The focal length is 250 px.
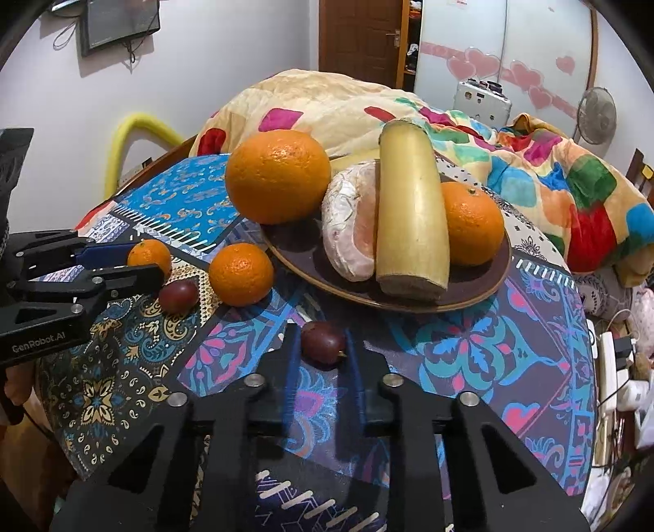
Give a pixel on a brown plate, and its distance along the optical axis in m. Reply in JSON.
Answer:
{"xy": [482, 293], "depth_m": 0.119}

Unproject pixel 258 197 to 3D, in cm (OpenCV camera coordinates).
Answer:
(-3.3, -4.0, 13.0)

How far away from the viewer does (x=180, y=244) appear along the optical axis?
18.0 centimetres

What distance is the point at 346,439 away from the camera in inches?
3.62

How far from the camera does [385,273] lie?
0.11m

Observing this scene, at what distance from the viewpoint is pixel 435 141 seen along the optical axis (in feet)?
1.39

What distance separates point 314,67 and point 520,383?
2.93m

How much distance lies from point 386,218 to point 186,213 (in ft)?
0.60

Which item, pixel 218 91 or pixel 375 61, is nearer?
pixel 218 91

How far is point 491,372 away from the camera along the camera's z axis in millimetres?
110

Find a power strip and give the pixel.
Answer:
(609, 368)

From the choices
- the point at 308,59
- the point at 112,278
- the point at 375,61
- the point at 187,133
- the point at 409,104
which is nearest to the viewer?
the point at 112,278

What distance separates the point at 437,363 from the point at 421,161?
110 mm

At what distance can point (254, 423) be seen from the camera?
0.208 feet

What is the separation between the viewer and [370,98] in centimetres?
59.1

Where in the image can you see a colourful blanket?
(552,172)

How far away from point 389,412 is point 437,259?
67 mm

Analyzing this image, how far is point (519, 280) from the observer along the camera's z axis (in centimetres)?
15.3

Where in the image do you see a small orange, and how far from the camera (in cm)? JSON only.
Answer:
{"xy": [474, 223], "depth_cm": 12.4}

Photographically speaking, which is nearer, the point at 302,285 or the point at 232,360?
the point at 232,360

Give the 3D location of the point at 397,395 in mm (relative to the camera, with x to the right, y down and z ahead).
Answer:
(24, 39, 70)

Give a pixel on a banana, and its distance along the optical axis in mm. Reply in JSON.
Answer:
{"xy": [411, 213], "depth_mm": 111}
